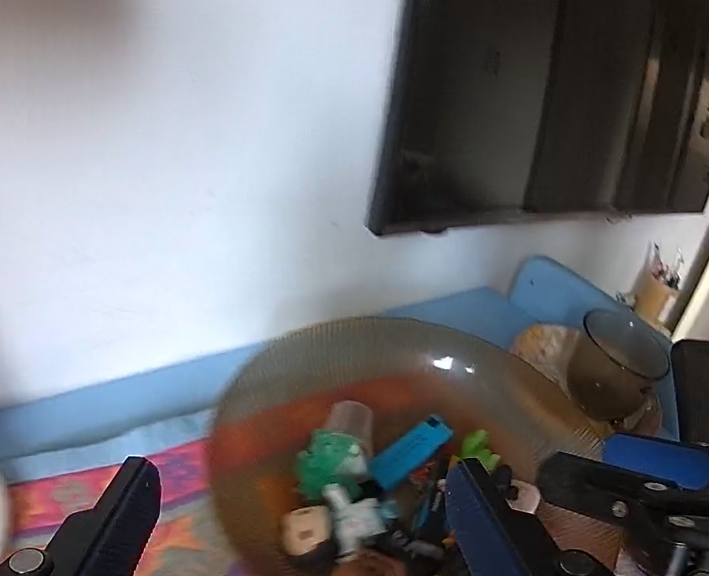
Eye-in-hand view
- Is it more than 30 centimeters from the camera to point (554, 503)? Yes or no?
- No.
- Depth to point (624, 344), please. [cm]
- Maybe 43.6 centimeters.
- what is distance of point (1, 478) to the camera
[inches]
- Somewhere near 9.8 inches.
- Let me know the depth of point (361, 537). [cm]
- Depth: 24.4 centimeters.
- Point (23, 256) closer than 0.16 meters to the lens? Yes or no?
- No.
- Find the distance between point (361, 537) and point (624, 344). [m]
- Best guess: 0.342 meters.
